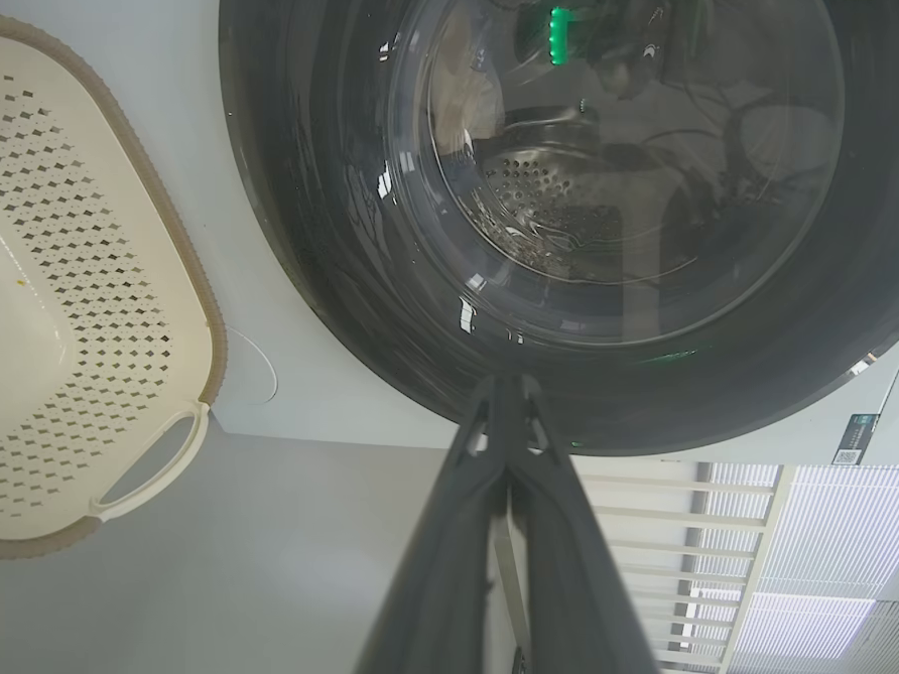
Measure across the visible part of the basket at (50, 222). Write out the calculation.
Physical span ~ 30.7 cm
Endpoints: (50, 37), (50, 550)
Span in the image = 550 - 37 = 513 px
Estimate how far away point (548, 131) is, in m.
0.32
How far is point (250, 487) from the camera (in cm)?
61.7
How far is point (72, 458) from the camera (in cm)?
34.0
